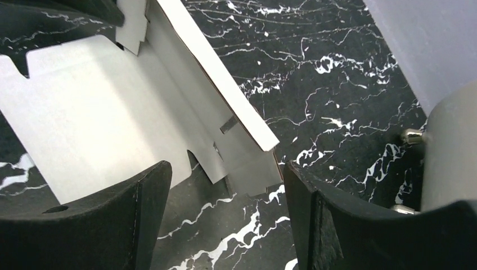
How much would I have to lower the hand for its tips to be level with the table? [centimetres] 8.6
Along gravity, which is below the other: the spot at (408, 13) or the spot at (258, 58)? spot at (258, 58)
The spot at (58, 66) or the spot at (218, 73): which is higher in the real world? spot at (218, 73)
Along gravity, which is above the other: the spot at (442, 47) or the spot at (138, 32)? spot at (442, 47)
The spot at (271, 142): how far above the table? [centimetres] 9.3
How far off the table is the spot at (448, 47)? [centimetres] 6.3
